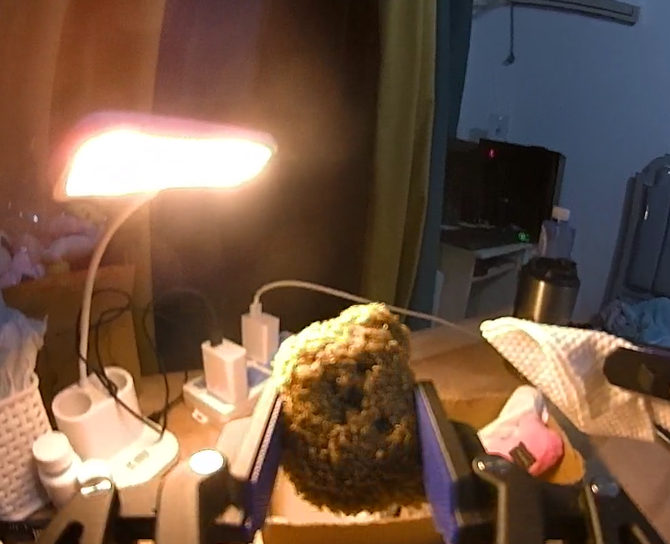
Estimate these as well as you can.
The surface at (535, 68) is how far from the camera? Use centimeters. No need to be exact.
176
Find the depth of the pink plush near (528, 443). Use centimeters. No need to be exact.
28
Between the lit desk lamp near (163, 168) and the power strip near (209, 402), which is further from where the shot was taken?
power strip
Distance from camera: which is greater, the brown curly plush toy near (350, 412) or the open cardboard box near (350, 533)?
open cardboard box
What depth does the camera see the surface at (259, 34) at? Use centimeters. No need to be exact.
79
Compute the depth of the surface at (368, 285) in camera coordinates. Use centimeters. No need to be exact.
106
